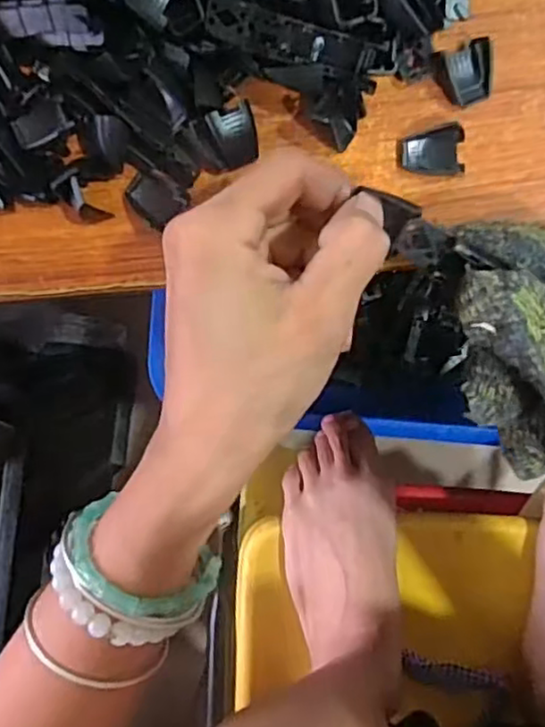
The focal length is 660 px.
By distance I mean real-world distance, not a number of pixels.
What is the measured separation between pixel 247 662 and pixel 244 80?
0.391m

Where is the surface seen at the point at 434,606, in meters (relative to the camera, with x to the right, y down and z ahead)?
(0.116, 0.171, 0.478)

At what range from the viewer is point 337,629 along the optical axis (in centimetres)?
43.8

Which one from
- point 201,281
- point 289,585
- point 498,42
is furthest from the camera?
point 289,585

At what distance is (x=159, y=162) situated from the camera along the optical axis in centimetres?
25.2

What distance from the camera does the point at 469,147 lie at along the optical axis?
246mm

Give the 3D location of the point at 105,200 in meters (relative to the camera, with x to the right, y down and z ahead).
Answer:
(-0.067, -0.066, 0.265)

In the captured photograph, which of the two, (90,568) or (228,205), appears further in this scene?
(90,568)

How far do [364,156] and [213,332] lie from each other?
0.105 meters

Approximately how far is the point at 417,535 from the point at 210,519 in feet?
0.963

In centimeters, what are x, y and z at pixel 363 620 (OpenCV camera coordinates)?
(5.8, 16.0, 42.5)

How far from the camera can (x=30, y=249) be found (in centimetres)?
27.0

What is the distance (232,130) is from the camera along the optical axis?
247 millimetres

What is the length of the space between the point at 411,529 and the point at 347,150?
31.5cm

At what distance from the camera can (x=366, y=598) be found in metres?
0.428

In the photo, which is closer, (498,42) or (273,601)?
(498,42)

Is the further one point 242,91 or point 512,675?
point 512,675

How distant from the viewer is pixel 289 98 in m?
0.252

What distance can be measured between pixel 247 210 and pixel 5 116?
0.381 ft

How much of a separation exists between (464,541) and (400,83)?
33.8 cm

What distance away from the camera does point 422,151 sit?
244 mm

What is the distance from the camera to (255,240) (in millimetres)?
202

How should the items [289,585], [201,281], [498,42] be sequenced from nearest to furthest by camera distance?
[201,281] → [498,42] → [289,585]
